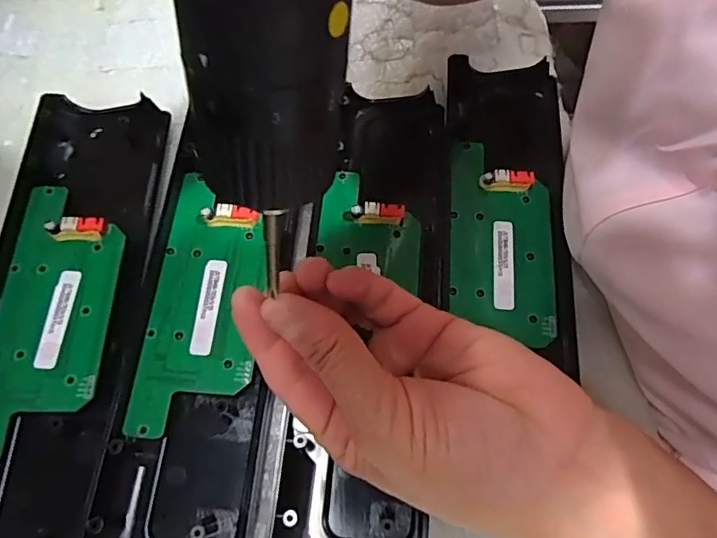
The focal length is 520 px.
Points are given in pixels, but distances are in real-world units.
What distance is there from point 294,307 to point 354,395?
33mm

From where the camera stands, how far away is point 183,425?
0.248m

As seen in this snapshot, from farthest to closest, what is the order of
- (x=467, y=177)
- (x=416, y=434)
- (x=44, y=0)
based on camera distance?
(x=44, y=0), (x=467, y=177), (x=416, y=434)

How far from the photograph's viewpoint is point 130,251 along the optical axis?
279 mm

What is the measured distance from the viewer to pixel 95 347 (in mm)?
253

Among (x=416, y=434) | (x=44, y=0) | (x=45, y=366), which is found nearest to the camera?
(x=416, y=434)

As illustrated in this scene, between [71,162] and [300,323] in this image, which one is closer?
[300,323]

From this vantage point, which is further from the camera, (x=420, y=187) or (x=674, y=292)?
(x=420, y=187)

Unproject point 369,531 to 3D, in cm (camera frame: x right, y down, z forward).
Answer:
(0.5, 11.7, 23.2)

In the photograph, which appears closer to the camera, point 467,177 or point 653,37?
point 653,37

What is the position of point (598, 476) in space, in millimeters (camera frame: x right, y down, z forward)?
(73, 63, 156)

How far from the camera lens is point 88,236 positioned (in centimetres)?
27.3

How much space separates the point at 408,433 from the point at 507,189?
174mm

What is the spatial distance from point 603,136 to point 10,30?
359 mm

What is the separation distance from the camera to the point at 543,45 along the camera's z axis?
0.344 m

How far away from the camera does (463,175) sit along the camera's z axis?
0.292 meters

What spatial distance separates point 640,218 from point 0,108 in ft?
1.146

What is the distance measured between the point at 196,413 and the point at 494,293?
0.158 m

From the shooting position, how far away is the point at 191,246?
0.898 ft

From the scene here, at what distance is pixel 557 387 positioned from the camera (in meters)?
0.171

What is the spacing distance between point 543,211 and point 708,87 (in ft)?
0.452

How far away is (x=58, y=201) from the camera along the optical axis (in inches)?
11.09

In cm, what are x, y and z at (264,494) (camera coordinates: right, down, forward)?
(-4.3, 10.3, 23.9)
